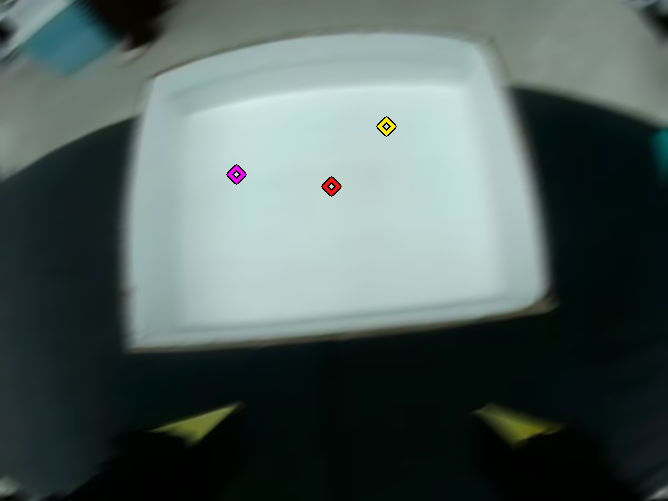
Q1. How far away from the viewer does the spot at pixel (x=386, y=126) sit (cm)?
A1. 37.2

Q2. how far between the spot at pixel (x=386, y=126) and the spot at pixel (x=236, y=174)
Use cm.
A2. 18.5

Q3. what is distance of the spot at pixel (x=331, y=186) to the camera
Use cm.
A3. 36.5

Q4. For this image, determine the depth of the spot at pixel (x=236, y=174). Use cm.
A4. 37.4

